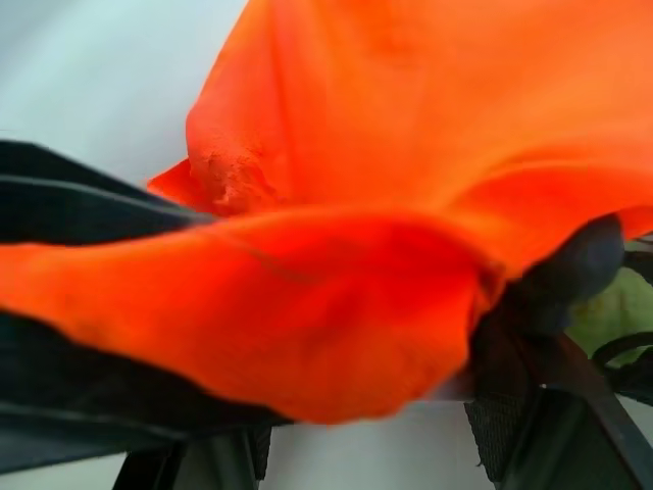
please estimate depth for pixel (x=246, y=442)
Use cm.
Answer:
Around 7.0 cm.
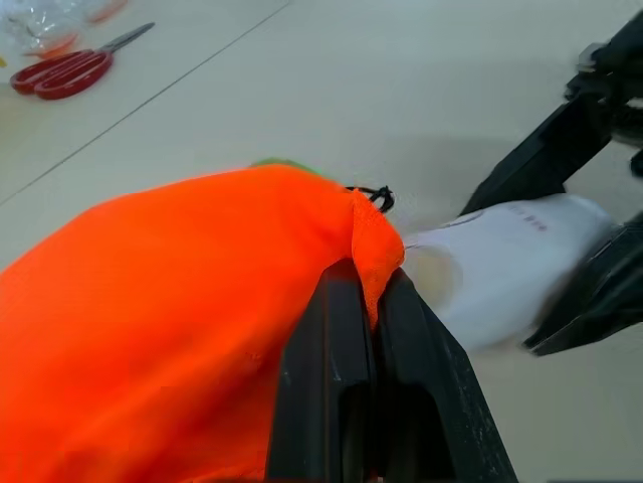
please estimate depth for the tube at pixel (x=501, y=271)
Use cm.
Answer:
Around 10.8 cm.
